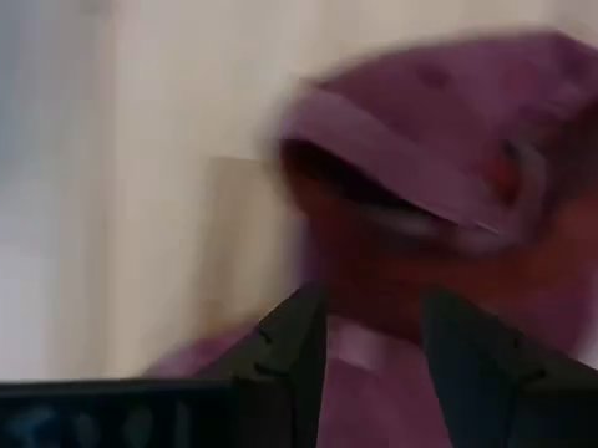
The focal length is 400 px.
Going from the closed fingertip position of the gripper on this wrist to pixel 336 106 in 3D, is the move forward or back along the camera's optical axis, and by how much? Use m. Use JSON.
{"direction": "forward", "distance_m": 0.097}

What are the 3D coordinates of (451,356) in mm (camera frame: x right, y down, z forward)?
(32, 28, 81)

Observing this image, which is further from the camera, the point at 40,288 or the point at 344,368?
the point at 40,288

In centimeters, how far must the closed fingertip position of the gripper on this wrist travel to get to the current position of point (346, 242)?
12.3

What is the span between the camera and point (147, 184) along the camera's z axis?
24.4 centimetres

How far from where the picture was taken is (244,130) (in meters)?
0.235

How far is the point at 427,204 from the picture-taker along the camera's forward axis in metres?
0.211

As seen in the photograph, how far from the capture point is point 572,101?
20.1 cm

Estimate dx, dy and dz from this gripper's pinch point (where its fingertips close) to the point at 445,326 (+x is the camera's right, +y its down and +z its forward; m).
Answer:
(0.009, 0.002, -0.024)

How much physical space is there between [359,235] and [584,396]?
7.41 inches

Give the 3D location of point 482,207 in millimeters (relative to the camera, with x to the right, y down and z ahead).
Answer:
(103, -9, 215)

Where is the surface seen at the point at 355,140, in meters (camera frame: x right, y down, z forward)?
(0.029, -0.043, 0.203)

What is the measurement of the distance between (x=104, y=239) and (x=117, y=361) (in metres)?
0.079

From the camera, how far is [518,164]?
214mm

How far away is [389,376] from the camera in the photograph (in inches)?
7.20

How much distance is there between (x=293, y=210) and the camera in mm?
243

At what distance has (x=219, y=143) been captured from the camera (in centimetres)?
23.7

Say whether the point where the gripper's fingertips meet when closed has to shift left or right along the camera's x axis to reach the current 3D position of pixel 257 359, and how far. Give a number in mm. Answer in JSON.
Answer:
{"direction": "left", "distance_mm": 28}

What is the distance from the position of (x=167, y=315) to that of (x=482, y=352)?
8.84 inches

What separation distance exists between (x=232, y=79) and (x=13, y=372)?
22.7 centimetres

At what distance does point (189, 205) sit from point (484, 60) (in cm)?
18.5

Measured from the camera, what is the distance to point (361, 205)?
228 millimetres

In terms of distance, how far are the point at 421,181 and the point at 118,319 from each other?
0.200 meters
